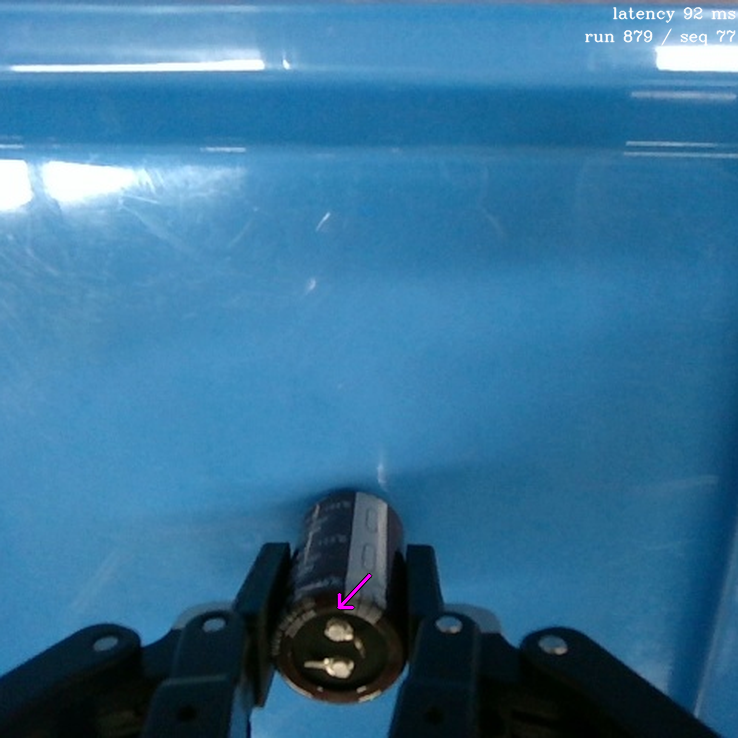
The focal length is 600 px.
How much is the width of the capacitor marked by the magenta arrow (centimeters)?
2.6 cm
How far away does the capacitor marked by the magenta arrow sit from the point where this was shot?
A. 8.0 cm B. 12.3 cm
B. 12.3 cm
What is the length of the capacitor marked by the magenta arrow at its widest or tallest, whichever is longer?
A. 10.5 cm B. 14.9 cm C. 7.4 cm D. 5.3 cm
D. 5.3 cm
